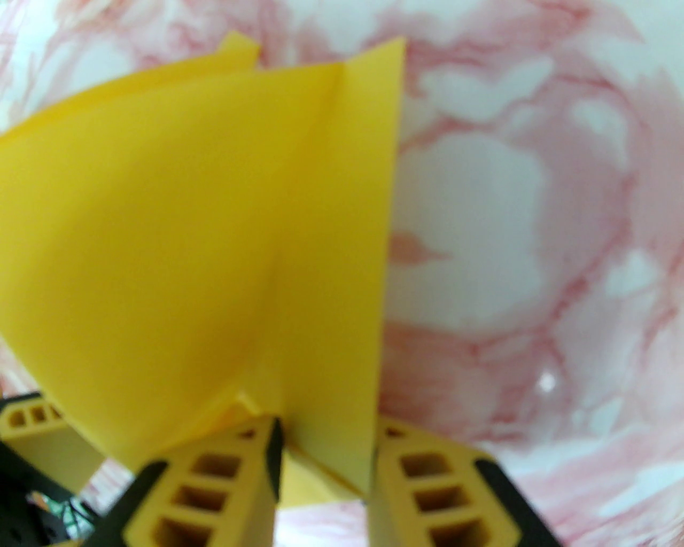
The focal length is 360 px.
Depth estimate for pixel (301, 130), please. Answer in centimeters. 7.0
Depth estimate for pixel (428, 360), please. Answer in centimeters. 8.2
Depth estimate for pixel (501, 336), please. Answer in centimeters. 7.4
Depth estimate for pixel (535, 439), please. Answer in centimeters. 7.6
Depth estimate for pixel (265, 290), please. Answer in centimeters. 8.6
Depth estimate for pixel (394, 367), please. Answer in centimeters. 8.6
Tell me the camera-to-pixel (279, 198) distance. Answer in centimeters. 7.6
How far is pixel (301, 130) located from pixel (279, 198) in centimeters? 1.6
